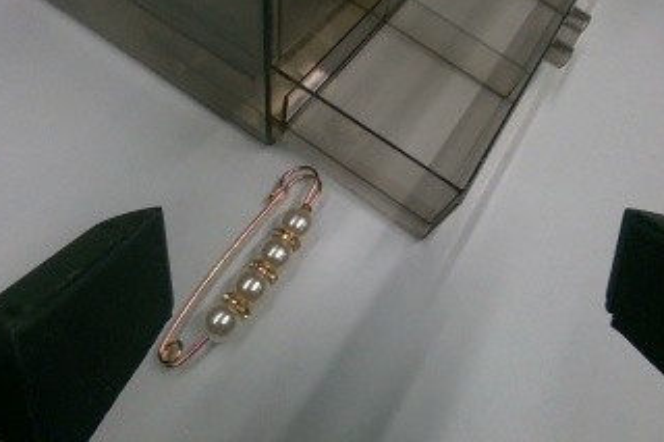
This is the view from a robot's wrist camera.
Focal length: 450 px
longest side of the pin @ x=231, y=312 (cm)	7.5
